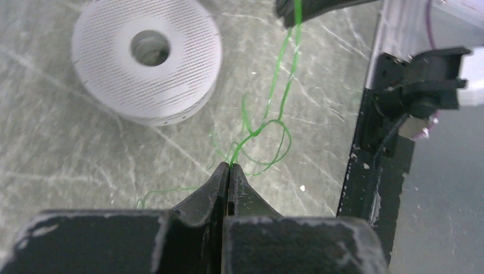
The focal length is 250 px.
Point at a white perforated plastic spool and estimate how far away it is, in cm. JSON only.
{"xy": [157, 93], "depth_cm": 33.6}
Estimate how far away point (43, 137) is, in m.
0.363
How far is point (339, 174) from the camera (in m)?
0.442
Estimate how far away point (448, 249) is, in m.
0.461
